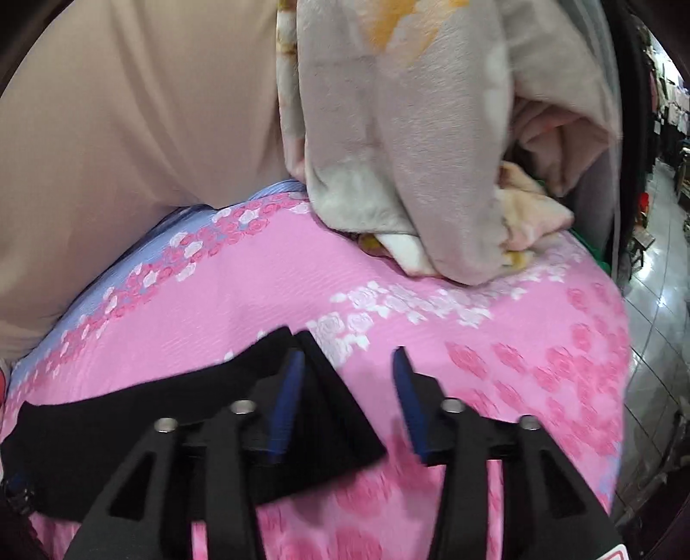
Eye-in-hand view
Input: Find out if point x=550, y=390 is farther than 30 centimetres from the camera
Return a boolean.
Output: false
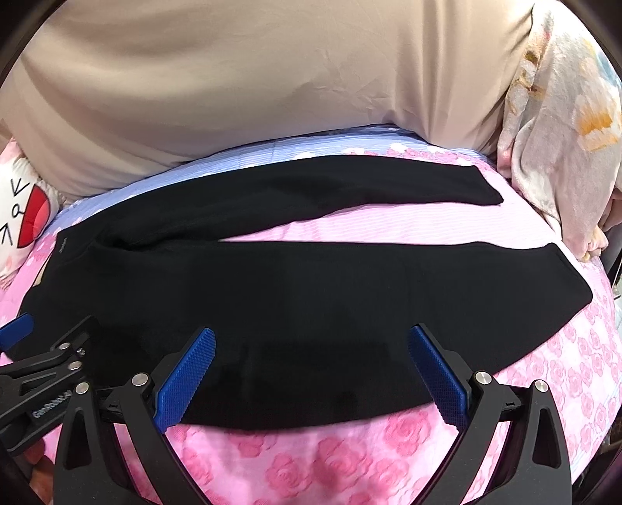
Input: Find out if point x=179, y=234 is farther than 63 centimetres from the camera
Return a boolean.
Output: false
